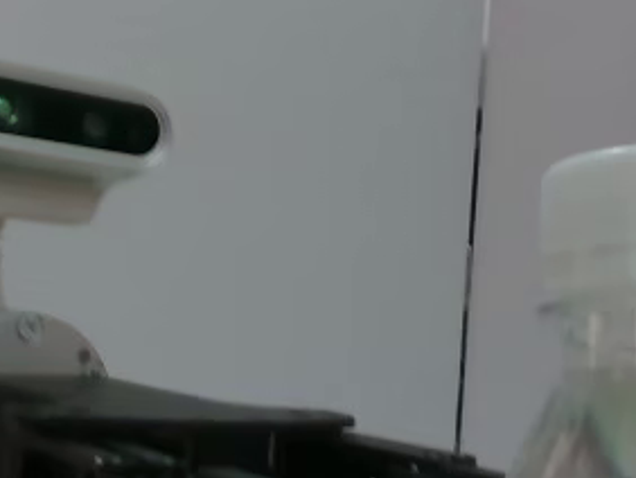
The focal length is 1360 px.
Prompt: camera to the point at (515, 404) distance pls
Use cm. Just the number.
Response: 90.5

Prompt: Find the distance between the point at (506, 43) and the point at (458, 80). Use cm. Just the number.
Response: 4.0

Prompt: how far away is the point at (129, 269) from the camera in this shot
Use cm. Just the number.
Response: 86.9

Prompt: Report the point-to-point distance between the point at (325, 43) and the point at (375, 172). Use cm. Just the number.
Response: 9.3

Prompt: What is the depth value of the point at (506, 43)? Use cm. Just the number.
Response: 91.4

Prompt: the depth at the point at (325, 43)? Use cm. Just the number.
Response: 89.3

